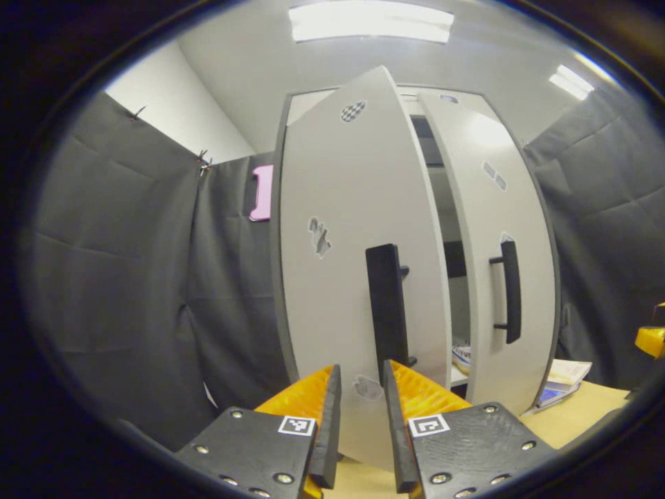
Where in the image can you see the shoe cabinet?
(436, 208)

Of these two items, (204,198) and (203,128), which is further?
(203,128)

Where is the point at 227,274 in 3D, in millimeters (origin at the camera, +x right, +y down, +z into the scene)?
(-489, 128, 940)

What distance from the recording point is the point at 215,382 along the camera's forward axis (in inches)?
32.54

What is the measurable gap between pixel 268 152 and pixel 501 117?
3.792ft

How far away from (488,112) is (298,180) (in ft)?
1.662

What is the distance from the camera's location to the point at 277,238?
1.361 feet

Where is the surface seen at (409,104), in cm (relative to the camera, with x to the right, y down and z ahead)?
(16.2, -38.5, 38.9)

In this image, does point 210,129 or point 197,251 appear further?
point 210,129

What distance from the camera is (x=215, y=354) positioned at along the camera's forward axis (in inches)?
33.54

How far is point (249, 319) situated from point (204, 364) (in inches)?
15.95

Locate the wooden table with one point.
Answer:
(584,412)

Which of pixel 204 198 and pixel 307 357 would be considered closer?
pixel 307 357

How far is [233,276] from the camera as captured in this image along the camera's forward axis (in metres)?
0.941

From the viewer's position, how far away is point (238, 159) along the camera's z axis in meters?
1.137

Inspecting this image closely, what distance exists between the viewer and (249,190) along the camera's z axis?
42.03 inches

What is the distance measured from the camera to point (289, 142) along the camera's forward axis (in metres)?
0.436

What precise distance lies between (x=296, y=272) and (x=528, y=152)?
1.796 m

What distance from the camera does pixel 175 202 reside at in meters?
0.887
